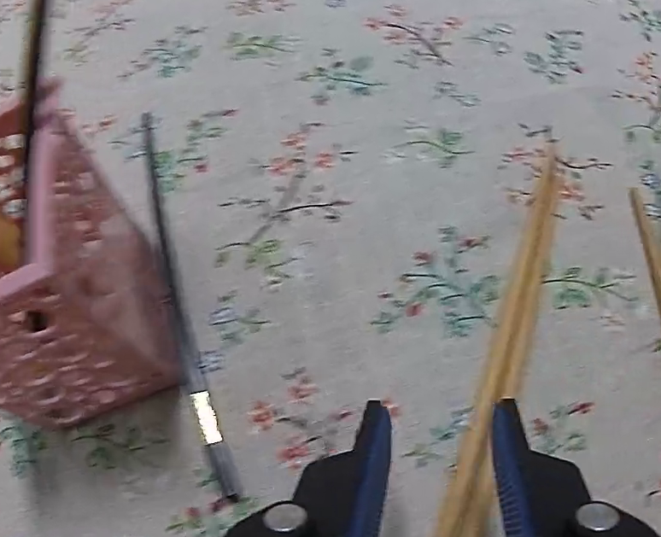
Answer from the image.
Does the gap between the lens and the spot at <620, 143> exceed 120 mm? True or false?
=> true
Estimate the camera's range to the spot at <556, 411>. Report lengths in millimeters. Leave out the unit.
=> 172
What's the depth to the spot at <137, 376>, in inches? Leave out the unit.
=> 7.1
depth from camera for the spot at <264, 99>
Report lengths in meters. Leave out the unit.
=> 0.258
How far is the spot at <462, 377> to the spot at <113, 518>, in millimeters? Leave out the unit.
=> 148
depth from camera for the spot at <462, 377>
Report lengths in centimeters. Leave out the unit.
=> 18.4
